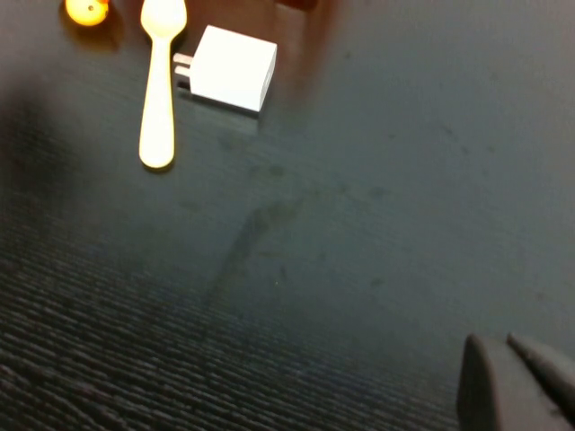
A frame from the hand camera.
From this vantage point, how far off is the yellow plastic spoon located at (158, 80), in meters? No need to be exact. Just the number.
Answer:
0.40
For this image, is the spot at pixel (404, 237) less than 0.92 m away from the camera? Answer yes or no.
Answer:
yes
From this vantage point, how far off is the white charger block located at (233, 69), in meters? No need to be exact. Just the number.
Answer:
0.39
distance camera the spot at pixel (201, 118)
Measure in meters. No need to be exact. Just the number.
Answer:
0.40
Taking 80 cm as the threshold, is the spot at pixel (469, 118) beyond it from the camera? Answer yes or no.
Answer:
no
